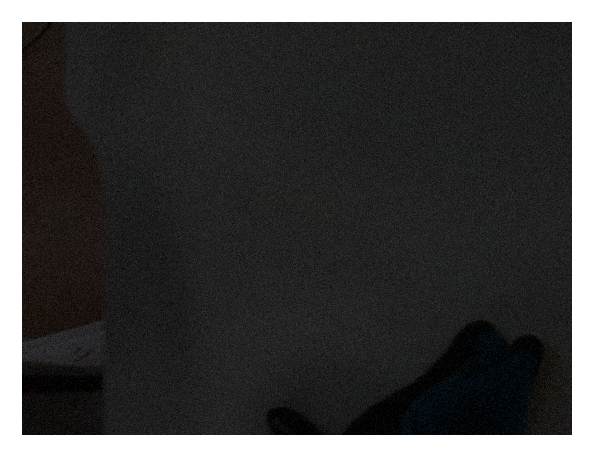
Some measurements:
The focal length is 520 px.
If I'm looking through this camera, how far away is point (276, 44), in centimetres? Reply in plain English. The image puts point (276, 44) at a depth of 32.5 cm.
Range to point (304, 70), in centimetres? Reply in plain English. In this image, the depth of point (304, 70) is roughly 31.6 cm.
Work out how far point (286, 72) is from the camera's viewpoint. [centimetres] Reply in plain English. Point (286, 72) appears at a camera distance of 31.9 cm.
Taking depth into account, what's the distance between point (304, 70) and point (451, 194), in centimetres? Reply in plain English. The estimated distance from point (451, 194) to point (304, 70) is 11.6 cm.
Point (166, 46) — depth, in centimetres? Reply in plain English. Looking through the camera, point (166, 46) is about 34.6 cm away.
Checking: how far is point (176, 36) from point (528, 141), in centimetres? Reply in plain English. Point (176, 36) and point (528, 141) sit about 22.7 cm from each other.
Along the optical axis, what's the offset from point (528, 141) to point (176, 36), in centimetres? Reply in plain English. Depth-wise, point (176, 36) exceeds point (528, 141) by 7.4 cm.
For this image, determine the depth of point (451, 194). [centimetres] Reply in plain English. The distance from the camera to point (451, 194) is 27.6 cm.
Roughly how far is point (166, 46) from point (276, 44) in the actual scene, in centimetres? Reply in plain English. A straight line from point (166, 46) to point (276, 44) would be 7.7 cm long.
